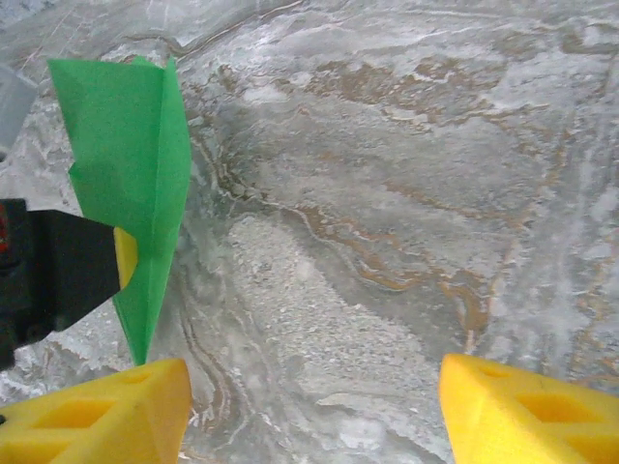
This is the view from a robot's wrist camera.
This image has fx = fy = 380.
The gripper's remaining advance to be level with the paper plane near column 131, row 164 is 16 cm.
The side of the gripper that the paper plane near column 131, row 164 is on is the left.
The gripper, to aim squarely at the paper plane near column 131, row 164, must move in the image up.
